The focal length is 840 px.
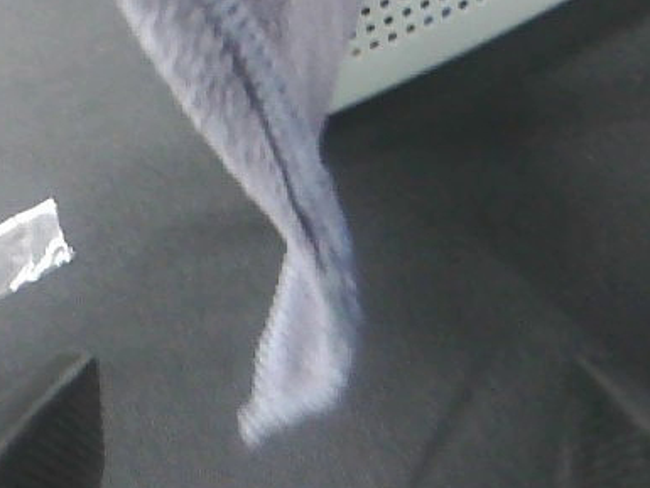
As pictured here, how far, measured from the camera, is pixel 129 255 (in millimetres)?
415

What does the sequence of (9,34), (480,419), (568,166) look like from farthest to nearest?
1. (9,34)
2. (568,166)
3. (480,419)

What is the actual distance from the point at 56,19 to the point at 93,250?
248mm

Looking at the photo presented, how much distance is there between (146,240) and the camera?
41.9 centimetres

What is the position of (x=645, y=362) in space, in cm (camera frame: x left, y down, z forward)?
(-11.7, 4.3, 31.2)

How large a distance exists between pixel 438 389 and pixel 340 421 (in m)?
0.040

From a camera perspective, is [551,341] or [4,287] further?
[4,287]

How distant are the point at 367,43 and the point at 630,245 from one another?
0.503 ft

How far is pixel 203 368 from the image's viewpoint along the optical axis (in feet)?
1.181

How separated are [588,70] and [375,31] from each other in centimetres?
11.0

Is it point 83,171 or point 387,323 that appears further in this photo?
point 83,171

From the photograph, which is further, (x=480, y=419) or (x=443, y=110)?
(x=443, y=110)

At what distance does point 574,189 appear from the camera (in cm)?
37.1

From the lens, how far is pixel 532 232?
0.362 metres

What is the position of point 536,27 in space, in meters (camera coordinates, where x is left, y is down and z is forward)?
(-0.113, -0.116, 0.449)

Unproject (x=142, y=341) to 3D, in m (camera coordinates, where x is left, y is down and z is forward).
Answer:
(0.081, 0.043, 0.378)

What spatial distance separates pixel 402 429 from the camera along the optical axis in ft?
1.061

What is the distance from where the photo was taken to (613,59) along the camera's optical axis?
1.372 ft

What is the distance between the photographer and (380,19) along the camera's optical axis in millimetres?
394

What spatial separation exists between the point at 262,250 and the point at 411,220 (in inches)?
2.77

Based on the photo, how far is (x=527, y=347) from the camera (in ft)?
1.086

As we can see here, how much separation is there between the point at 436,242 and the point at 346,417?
3.53 inches

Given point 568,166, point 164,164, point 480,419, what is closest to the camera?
point 480,419
